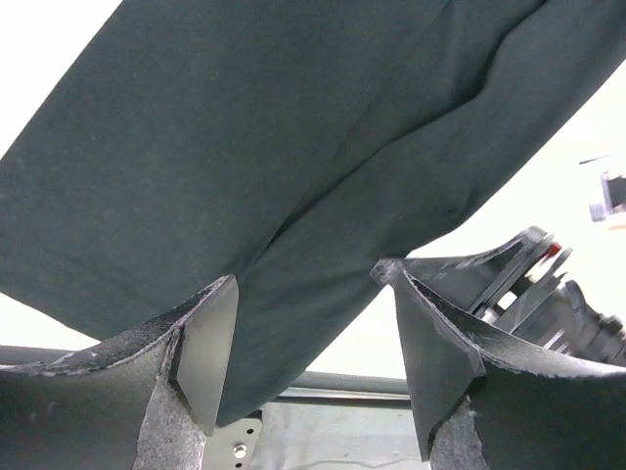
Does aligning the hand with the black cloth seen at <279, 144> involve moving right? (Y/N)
N.
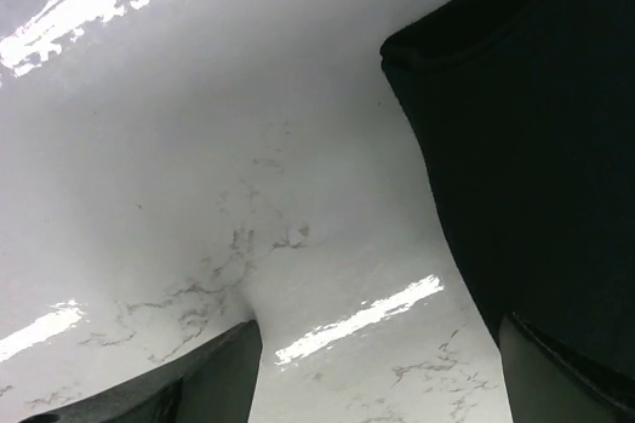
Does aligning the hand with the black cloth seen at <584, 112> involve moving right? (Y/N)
Y.
